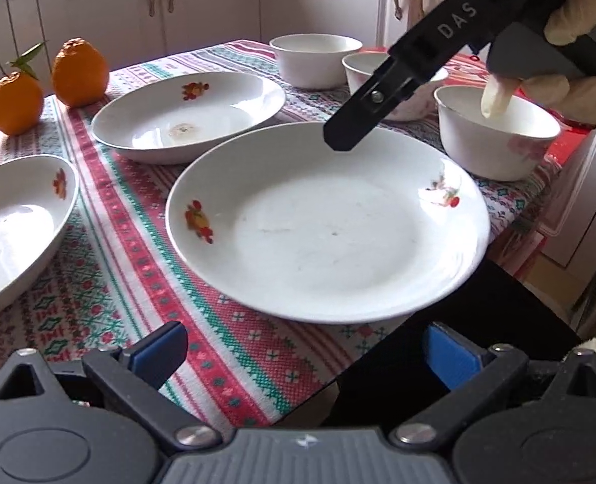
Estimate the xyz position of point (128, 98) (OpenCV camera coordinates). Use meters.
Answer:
(-0.179, -0.149, 0.346)

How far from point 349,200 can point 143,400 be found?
0.199 meters

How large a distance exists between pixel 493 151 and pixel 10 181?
388 mm

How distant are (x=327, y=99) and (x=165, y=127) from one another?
0.584ft

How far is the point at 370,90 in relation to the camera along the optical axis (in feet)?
0.513

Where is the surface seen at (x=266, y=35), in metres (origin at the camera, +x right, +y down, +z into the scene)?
(-0.120, -0.759, 1.230)

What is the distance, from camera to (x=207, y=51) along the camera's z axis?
58.3 centimetres

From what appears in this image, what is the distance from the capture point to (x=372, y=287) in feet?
0.624

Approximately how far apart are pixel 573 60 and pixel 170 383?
0.264 metres

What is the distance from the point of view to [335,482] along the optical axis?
4.7cm

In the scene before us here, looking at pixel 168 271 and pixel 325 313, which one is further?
pixel 168 271

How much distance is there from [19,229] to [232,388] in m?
0.213

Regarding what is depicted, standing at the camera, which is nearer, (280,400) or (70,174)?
(280,400)

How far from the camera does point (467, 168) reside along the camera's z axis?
277mm

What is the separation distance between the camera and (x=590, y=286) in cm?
73.1

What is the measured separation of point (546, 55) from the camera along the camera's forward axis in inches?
6.02

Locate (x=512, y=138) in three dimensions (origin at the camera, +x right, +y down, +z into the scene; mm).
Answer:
(150, -72, 225)

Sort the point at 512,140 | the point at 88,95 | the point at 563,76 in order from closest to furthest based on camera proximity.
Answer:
the point at 563,76 < the point at 512,140 < the point at 88,95

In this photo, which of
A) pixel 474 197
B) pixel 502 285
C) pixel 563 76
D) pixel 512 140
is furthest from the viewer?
pixel 502 285

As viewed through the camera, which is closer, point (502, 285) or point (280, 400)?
point (280, 400)

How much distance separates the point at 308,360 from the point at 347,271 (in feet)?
0.188

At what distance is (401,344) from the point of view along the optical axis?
18.3 cm

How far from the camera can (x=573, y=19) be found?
127mm
